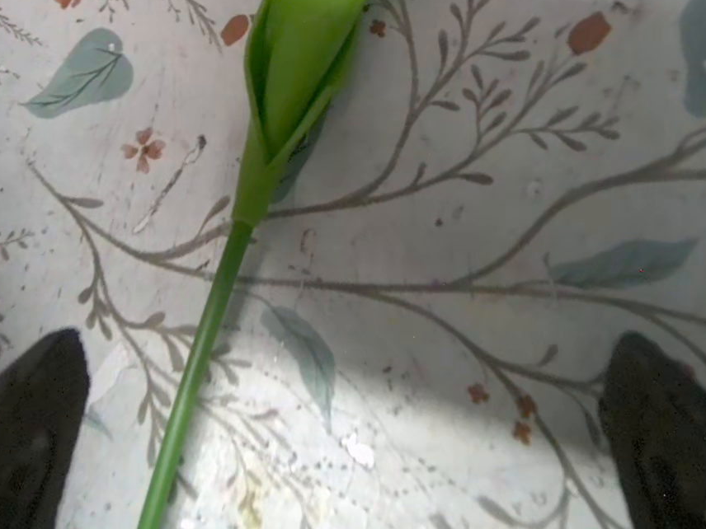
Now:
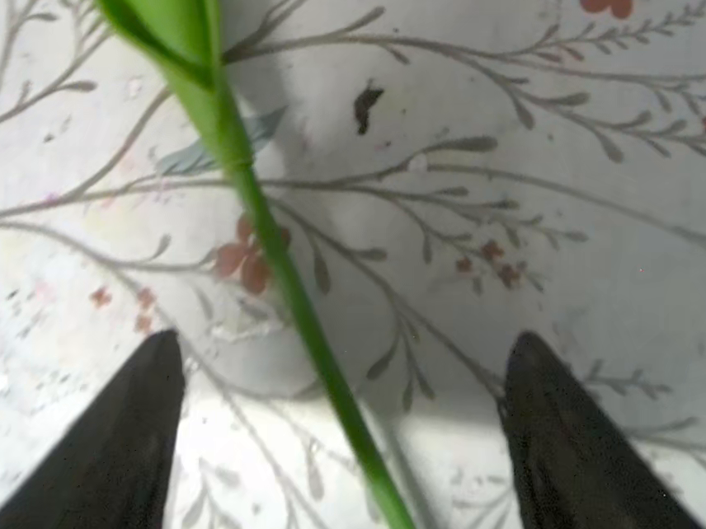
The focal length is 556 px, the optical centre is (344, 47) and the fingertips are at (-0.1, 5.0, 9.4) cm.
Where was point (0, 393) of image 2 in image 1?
[365, 466]
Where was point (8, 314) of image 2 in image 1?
[381, 388]
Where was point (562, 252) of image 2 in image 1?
out of view
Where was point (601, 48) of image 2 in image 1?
out of view
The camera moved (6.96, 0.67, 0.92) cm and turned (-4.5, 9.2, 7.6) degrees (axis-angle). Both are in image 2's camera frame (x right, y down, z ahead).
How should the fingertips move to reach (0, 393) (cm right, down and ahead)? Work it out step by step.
In image 1: (365, 466)
Lens distortion: small
Without the rotation = (365, 466) rotated by (4.5, -9.2, -7.6) degrees = (327, 401)
Parallax in x = 327 - 0 = 327 px
Pixels from centre = 327 - 344 = -17 px
Depth = (focal length * move right - pixels from centre * move ahead) / parallax = (556 * 6.96 - (-17) * 0.92) / 327 = (3869.76 - (-15.64)) / 327 = 3885.4 / 327 = 11.9 cm
Right of the camera ≈ -7.4 cm
Down from the camera ≈ 7.0 cm
Offset = (right, down, depth) - fingertips = (-7.4, 7.0, 11.9) - (-0.1, 5.0, 9.4) = (-7.3, 2.0, 2.5) cm
If I closed now, would that point be between the fingertips? no
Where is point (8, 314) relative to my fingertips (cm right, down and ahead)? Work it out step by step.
In image 1: (381, 388)
Lens distortion: small
Without the rotation = (381, 388) rotated by (4.5, -9.2, -7.6) degrees = (332, 328)
Parallax in x = 332 - 8 = 324 px
Pixels from centre = 332 - 344 = -12 px
Depth = (focal length * move right - pixels from centre * move ahead) / parallax = (556 * 6.96 - (-12) * 0.92) / 324 = (3869.76 - (-11.04)) / 324 = 3880.8 / 324 = 12.0 cm
Right of the camera ≈ -7.3 cm
Down from the camera ≈ 5.4 cm
Offset = (right, down, depth) - fingertips = (-7.3, 5.4, 12.0) - (-0.1, 5.0, 9.4) = (-7.2, 0.4, 2.6) cm
If I closed now, would that point be between the fingertips? no
